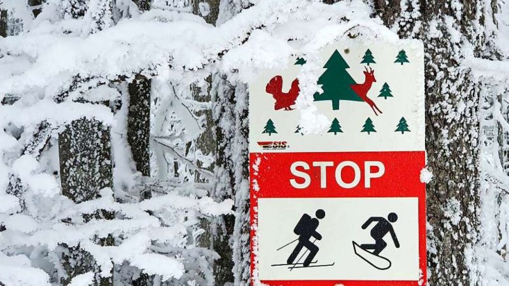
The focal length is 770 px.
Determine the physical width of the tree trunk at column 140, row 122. 0.10 m
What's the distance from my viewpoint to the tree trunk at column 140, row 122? 3.49 m
